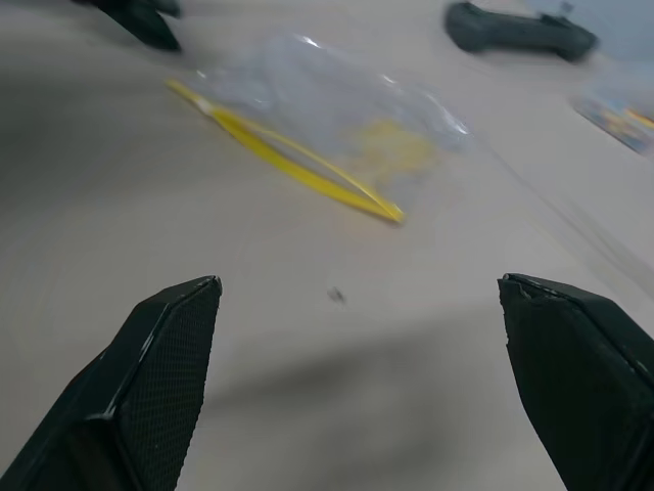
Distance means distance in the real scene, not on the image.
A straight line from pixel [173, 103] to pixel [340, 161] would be 0.136 m long.
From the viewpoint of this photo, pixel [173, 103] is 0.306 m away.
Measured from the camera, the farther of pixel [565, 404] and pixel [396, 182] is pixel [396, 182].
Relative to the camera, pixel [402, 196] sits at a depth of 0.286 m.
